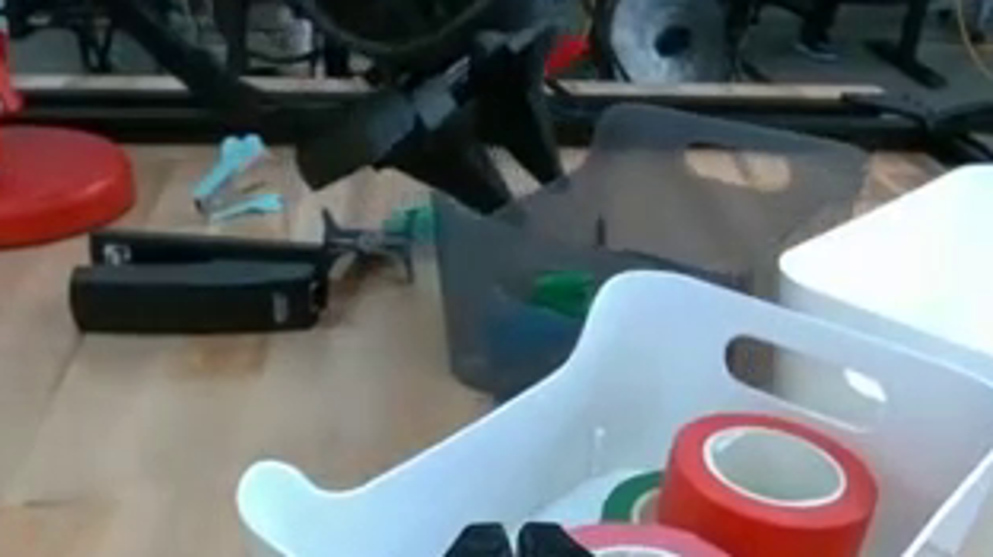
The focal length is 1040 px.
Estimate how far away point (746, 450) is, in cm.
31.3
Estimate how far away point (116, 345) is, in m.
0.48
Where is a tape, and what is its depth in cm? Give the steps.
Location: (765, 498)
Edges: (668, 449), (862, 546)
Size in the image = sqrt((862 - 668)**2 + (546 - 449)**2) = 217 px
Actual size ~ 5.9 cm
Distance from the camera = focal length * actual size / size in the image = 1040 * 5.9 / 217 = 28.3 cm
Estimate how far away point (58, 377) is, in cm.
45.4
